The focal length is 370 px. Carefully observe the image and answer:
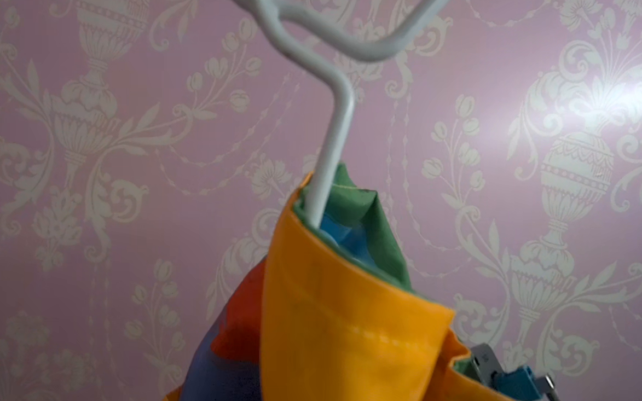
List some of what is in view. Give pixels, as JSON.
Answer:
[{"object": "hanger", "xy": [330, 133]}]

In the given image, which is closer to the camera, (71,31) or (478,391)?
(478,391)

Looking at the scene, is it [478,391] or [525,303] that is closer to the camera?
[478,391]

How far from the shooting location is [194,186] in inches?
16.72

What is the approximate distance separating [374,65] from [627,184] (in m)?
0.32

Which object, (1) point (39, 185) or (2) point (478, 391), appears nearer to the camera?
(2) point (478, 391)

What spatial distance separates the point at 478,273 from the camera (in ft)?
1.42

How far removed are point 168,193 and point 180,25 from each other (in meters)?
0.18

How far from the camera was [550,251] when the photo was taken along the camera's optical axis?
43.1 cm

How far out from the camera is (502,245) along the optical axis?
1.412 feet

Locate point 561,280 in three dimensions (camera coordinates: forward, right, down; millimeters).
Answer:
(433, 281, 88)

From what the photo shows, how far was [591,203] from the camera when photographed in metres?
0.43

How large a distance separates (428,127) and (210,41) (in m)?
0.26

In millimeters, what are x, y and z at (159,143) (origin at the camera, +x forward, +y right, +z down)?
(422, -186, -61)

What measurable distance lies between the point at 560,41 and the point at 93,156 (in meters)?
0.55

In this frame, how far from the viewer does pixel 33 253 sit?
42.4cm

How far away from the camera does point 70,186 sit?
0.42 meters

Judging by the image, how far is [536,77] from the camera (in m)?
0.42
